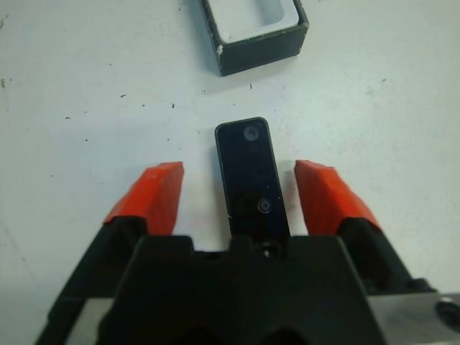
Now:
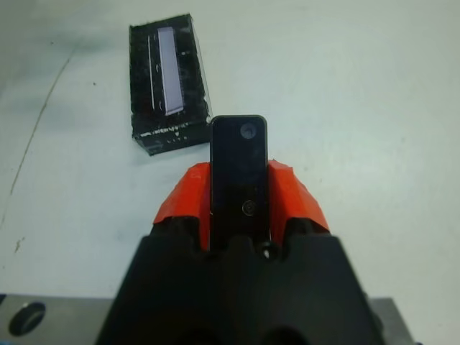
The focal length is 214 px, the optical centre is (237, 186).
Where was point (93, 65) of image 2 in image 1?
out of view
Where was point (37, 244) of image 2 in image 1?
[21, 21]
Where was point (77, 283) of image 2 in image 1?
[71, 43]
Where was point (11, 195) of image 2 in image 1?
out of view
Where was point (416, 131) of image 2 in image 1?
out of view
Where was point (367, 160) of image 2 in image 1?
out of view
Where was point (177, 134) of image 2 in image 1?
out of view
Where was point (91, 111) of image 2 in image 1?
out of view
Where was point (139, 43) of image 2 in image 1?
out of view
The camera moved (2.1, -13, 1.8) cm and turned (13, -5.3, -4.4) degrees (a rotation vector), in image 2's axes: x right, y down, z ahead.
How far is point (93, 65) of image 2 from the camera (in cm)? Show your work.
Same point in image 1: out of view, so can't triangulate
Depth ≈ 20.9 cm
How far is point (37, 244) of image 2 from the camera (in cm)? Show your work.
Same point in image 1: (21, 21)
Lens distortion: too large to triangulate
Depth ≈ 15.4 cm
